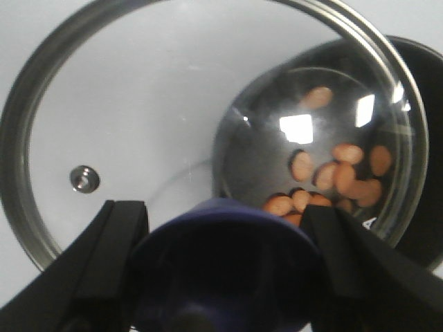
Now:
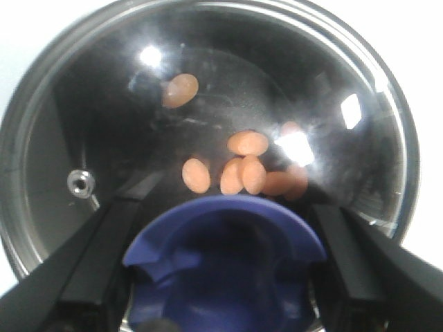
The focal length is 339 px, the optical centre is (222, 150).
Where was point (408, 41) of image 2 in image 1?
out of view
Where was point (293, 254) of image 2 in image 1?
on the gripper
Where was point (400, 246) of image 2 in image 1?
on the gripper
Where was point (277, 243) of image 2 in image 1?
on the gripper
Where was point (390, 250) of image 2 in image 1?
on the gripper
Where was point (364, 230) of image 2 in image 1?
on the gripper
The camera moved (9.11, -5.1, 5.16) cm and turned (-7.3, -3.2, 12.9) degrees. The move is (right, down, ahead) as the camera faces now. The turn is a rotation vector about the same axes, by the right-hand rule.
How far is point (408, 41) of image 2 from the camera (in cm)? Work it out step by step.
In image 1: out of view, so can't triangulate
Estimated depth ≈ 22.7 cm
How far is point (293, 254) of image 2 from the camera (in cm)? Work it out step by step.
In image 1: it moves with the camera, so can't triangulate
Estimated depth ≈ 9.0 cm
